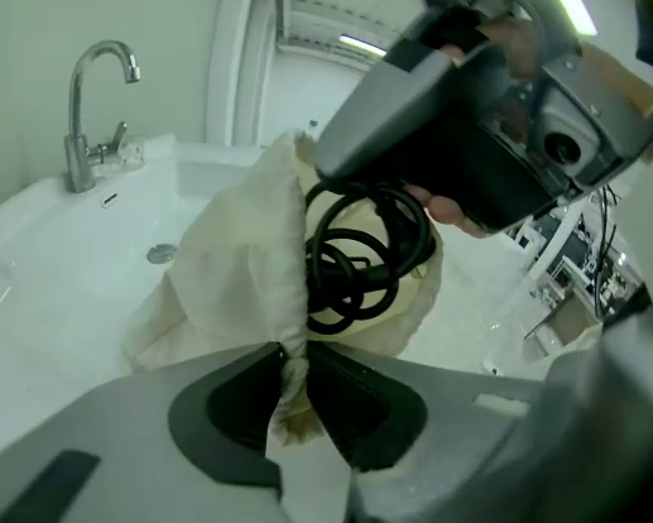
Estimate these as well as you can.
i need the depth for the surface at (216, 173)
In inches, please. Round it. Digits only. 19
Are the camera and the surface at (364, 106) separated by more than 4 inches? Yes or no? no
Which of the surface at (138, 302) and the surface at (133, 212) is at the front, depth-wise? surface at (138, 302)
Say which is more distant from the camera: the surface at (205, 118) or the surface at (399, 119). surface at (205, 118)
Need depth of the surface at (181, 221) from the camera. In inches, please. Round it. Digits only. 16
